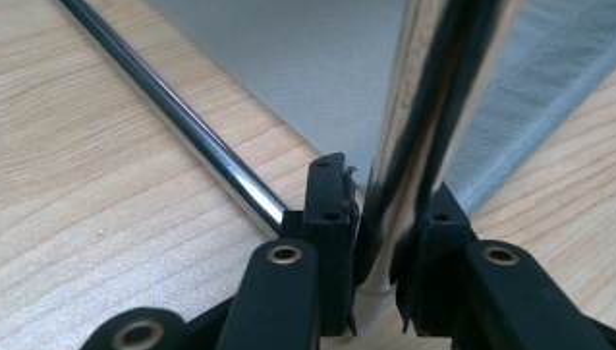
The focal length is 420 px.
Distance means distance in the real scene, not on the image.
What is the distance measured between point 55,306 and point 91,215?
0.027 m

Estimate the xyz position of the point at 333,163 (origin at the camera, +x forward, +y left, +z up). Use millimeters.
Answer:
(98, -6, 3)

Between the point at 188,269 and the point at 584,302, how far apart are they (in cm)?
11.0

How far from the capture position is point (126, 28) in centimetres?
17.5

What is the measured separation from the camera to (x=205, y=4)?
0.609ft

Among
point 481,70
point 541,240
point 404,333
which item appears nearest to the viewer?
point 481,70

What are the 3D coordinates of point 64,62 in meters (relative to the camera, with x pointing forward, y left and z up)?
(0.163, 0.093, 0.043)

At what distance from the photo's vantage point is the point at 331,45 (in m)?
0.172

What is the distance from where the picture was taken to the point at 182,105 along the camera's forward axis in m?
0.148

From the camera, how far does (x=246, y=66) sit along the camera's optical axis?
164mm

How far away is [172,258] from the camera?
118 mm

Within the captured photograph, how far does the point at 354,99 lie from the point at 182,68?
0.067 meters

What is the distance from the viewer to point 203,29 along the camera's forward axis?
6.92 inches

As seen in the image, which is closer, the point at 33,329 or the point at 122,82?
the point at 33,329

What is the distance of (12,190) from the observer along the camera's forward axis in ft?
0.426

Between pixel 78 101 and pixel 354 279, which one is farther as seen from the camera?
pixel 78 101

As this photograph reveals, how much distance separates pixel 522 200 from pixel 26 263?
0.482 ft

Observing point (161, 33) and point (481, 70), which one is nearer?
point (481, 70)

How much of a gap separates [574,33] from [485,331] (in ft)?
0.577

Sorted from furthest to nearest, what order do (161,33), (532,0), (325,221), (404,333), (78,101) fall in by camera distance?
(532,0)
(161,33)
(78,101)
(404,333)
(325,221)

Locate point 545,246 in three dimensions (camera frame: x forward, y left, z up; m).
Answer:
(0.122, -0.071, -0.021)

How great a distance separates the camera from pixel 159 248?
4.73 inches

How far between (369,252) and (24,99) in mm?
140
